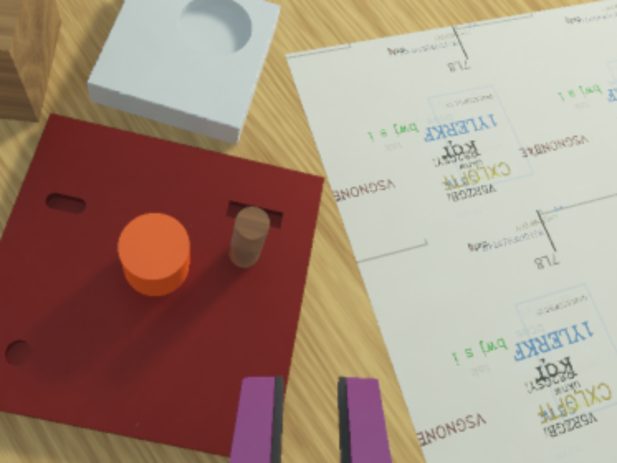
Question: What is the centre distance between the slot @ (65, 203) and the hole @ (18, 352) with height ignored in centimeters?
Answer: 6

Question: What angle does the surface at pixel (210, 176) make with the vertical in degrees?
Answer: 90

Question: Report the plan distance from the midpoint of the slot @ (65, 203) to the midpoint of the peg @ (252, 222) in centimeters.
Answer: 8

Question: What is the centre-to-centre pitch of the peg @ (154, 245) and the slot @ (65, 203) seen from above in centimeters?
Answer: 5

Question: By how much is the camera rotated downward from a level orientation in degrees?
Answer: 68

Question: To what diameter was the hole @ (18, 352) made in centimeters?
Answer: 1

